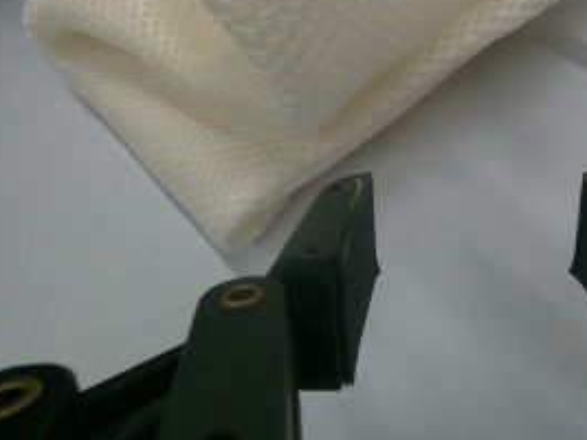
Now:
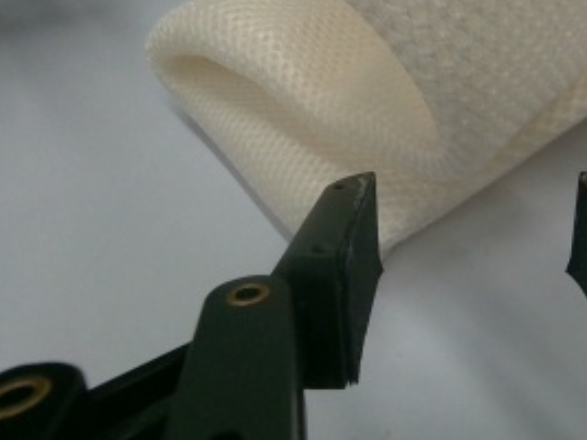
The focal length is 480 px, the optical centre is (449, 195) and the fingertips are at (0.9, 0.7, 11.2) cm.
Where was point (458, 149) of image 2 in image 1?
[299, 113]
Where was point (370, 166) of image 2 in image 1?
[245, 129]
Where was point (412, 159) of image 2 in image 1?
[275, 119]
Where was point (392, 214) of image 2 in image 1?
[263, 172]
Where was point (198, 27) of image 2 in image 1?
out of view
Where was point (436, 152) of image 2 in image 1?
[280, 118]
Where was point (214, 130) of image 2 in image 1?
[102, 106]
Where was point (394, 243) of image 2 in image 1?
[273, 201]
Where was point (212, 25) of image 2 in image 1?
out of view
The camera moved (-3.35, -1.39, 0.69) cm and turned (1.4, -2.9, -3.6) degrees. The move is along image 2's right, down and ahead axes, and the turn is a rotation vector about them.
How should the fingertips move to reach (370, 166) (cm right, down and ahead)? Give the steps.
Match in image 1: (245, 129)
Lens distortion: small
With the camera's turn undone = (245, 129) rotated by (-1.4, 2.9, 3.6) degrees = (278, 130)
Shift in x = 278 - 370 = -92 px
Pixels from centre = 278 - 449 = -171 px
Depth = (focal length * move right - pixels from centre * move ahead) / shift = (480 * (-3.35) - (-171) * 0.69) / (-92) = (-1608 - (-117.99)) / (-92) = -1490.01 / (-92) = 16.2 cm
Right of the camera = (x - centre x) * depth / focal length = (370 - 449) * 16.2 / 480 = -2.7 cm
Down from the camera = (y - centre y) * depth / focal length = (166 - 195) * 16.2 / 480 = -1.0 cm
Offset = (right, down, depth) - fingertips = (-2.7, -1.0, 16.2) - (0.9, 0.7, 11.2) = (-3.6, -1.7, 5.0) cm
Between the fingers? no
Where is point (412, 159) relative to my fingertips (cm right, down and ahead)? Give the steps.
Match in image 1: (275, 119)
Lens distortion: small
With the camera's turn undone = (275, 119) rotated by (-1.4, 2.9, 3.6) degrees = (307, 122)
Shift in x = 307 - 412 = -105 px
Pixels from centre = 307 - 449 = -142 px
Depth = (focal length * move right - pixels from centre * move ahead) / shift = (480 * (-3.35) - (-142) * 0.69) / (-105) = (-1608 - (-97.98)) / (-105) = -1510.02 / (-105) = 14.4 cm
Right of the camera = (x - centre x) * depth / focal length = (412 - 449) * 14.4 / 480 = -1.1 cm
Down from the camera = (y - centre y) * depth / focal length = (159 - 195) * 14.4 / 480 = -1.1 cm
Offset = (right, down, depth) - fingertips = (-1.1, -1.1, 14.4) - (0.9, 0.7, 11.2) = (-2.0, -1.8, 3.2) cm
Between the fingers? no
